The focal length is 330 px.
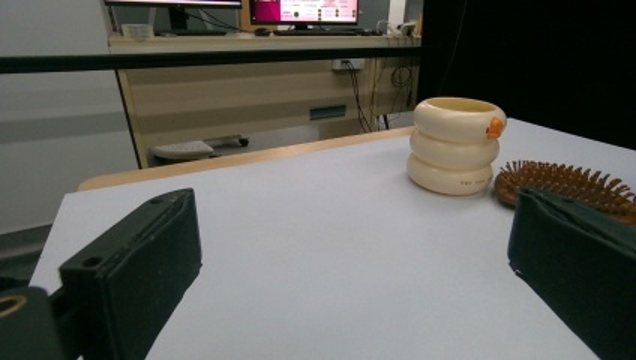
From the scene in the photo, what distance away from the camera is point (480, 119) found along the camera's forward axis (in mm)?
341

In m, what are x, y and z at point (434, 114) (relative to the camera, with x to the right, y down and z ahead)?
(0.127, -0.072, 0.357)

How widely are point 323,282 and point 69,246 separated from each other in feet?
0.753

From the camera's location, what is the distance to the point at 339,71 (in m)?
1.631

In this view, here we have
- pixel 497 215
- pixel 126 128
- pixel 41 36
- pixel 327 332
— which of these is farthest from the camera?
pixel 126 128

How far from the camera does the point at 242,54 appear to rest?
1098 millimetres

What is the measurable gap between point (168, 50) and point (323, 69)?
693 mm

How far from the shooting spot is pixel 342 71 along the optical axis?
163.7cm

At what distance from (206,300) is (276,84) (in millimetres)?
1399

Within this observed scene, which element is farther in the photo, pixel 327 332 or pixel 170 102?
pixel 170 102

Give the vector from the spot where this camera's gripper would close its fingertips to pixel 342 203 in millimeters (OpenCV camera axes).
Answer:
(17, 18, 253)

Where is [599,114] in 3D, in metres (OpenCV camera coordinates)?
(1.043, -0.244, 1.201)

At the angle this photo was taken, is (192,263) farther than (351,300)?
No

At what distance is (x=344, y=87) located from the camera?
1.684 metres

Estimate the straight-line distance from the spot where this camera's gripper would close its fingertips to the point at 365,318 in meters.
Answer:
0.142

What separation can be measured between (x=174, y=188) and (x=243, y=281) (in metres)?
0.194

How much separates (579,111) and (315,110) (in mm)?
1117

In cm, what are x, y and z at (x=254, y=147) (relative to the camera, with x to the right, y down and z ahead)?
(-44.6, -22.4, 225.2)

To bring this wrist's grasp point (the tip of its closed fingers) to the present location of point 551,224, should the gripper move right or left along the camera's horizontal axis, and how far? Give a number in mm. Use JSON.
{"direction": "right", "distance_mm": 45}

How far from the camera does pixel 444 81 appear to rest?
1.492m

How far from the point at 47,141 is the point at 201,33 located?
0.768 meters

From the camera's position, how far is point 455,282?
0.255 m

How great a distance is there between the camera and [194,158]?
76.27 inches

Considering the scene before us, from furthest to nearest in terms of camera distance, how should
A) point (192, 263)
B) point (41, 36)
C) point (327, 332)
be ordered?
point (41, 36) → point (327, 332) → point (192, 263)

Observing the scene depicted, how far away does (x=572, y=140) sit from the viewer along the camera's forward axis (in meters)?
0.578

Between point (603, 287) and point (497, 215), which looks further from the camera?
point (497, 215)

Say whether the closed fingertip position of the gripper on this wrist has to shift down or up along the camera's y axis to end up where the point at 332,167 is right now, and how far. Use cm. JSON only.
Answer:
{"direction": "up", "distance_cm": 2.6}
